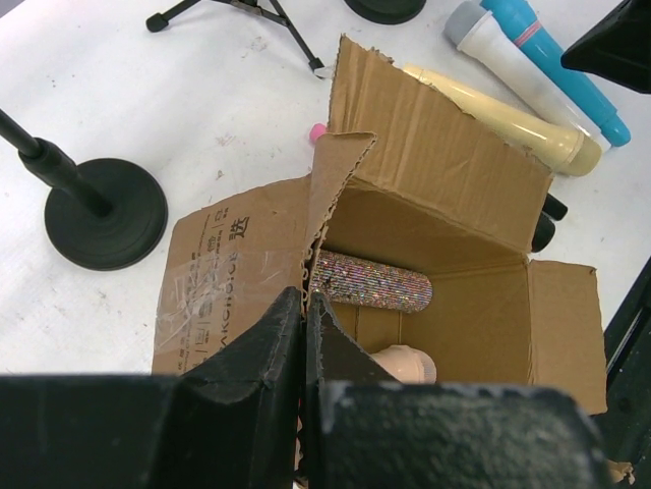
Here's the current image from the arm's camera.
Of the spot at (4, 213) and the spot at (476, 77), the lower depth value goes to the spot at (4, 213).
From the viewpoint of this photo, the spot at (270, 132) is 469mm away.
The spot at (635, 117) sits 544mm from the camera.
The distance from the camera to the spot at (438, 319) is 411mm.
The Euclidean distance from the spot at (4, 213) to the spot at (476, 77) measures 524mm.
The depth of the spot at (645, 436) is 452mm.
